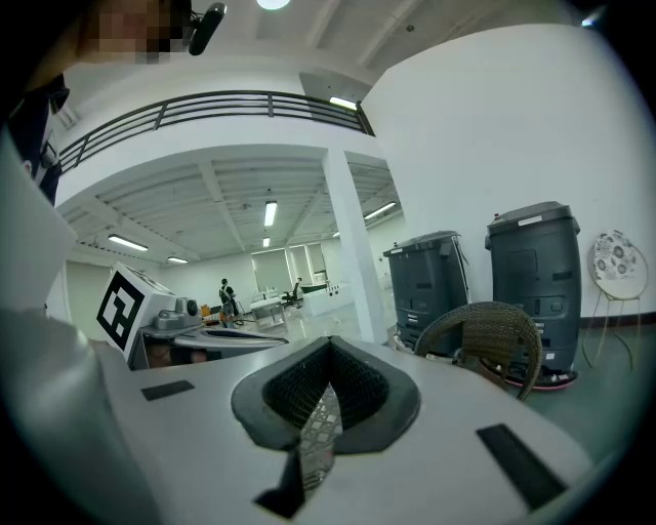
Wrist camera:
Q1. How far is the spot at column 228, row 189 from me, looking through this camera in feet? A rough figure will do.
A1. 7 feet

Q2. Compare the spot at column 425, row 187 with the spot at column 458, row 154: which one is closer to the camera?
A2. The spot at column 458, row 154

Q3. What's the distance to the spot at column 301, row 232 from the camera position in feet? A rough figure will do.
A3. 16 feet

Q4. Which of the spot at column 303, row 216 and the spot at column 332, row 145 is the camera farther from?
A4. The spot at column 303, row 216

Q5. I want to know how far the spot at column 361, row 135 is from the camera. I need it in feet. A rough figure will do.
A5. 6 feet

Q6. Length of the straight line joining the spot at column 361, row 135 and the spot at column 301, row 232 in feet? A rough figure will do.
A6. 11 feet

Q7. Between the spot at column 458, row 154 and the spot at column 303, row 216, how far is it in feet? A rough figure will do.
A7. 11 feet

